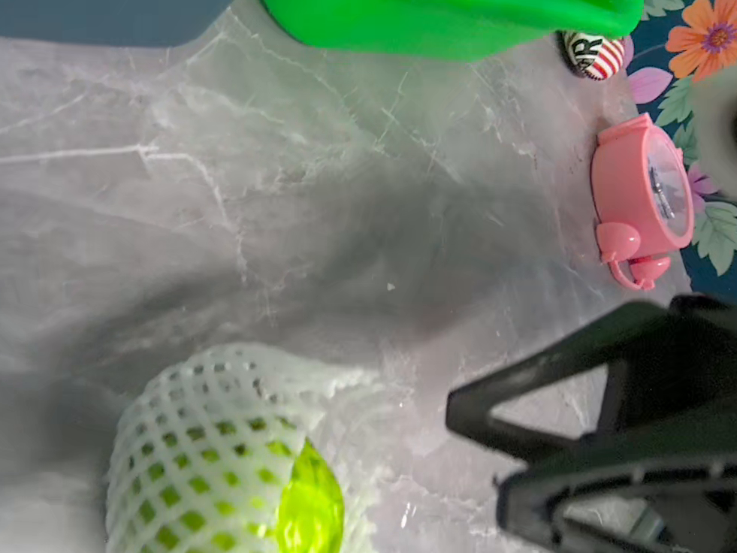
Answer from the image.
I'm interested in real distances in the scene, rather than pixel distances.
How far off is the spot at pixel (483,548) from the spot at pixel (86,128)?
29.3 centimetres
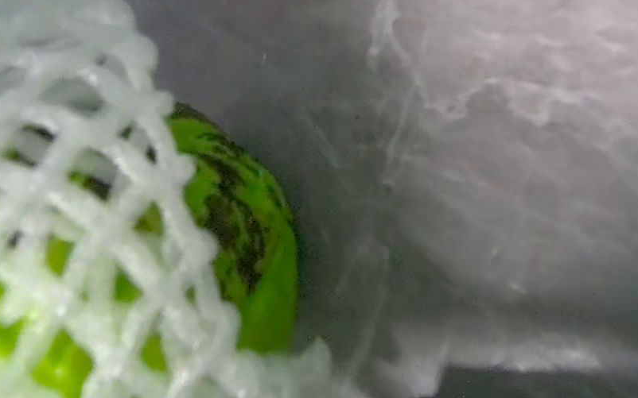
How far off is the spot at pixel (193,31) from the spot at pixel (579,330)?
11.5 centimetres
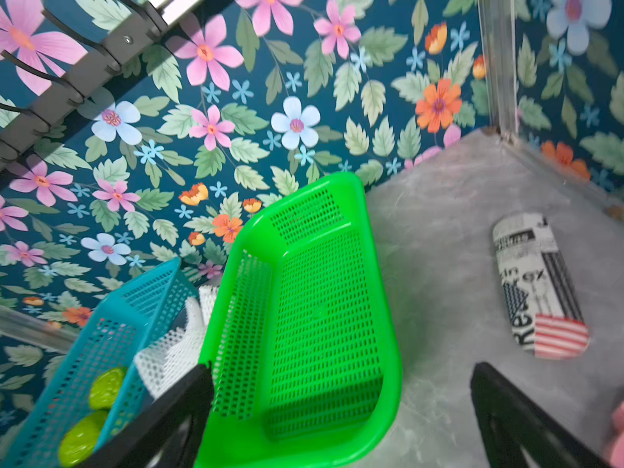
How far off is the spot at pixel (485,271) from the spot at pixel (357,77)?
32.9 centimetres
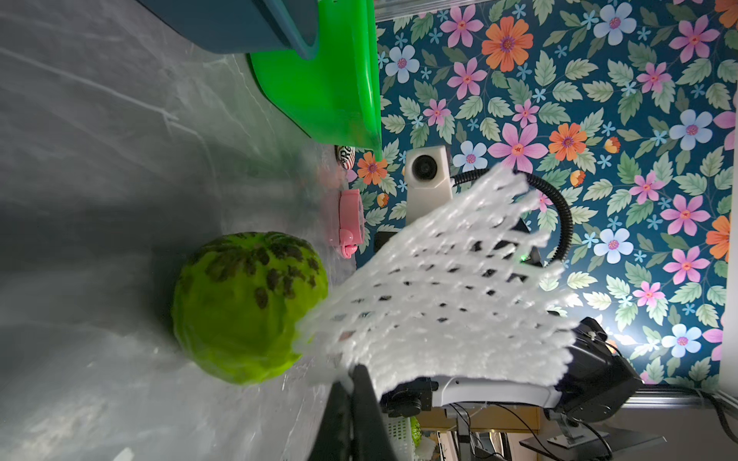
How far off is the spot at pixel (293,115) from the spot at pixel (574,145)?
77.3 centimetres
